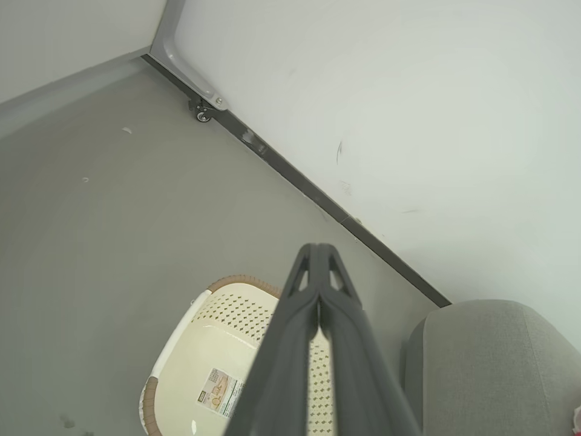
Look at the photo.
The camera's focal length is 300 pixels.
Range to pixel column 398, row 239?

Approximately 35.0 inches.

Could you estimate how far pixel column 371, row 291 is from the camera?

About 33.2 inches.

Measure the straight-line distance from pixel column 452, row 389 to pixel column 117, row 169.

approx 31.3 inches

What distance separates pixel column 160, row 251 from the camera?

Depth: 22.4 inches.

Say the depth of pixel column 117, row 169.

I'd estimate 23.8 inches.

